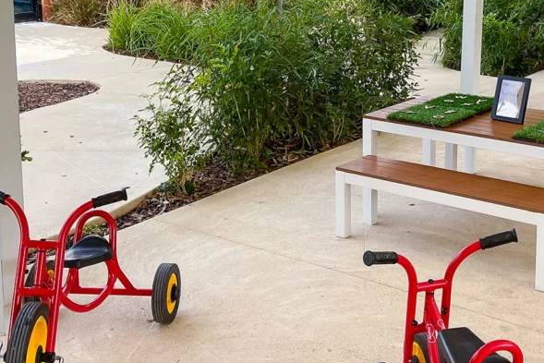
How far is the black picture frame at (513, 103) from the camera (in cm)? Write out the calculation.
Endpoints: (514, 76), (506, 122)
Real span ≈ 23.6 cm
Apparent span = √((514 - 506)² + (122 - 76)²) = 47 px
Focal length ≈ 860 px
Distance from the camera = focal length · real span / apparent span = 860 · 23.6 / 47 = 431.8 cm
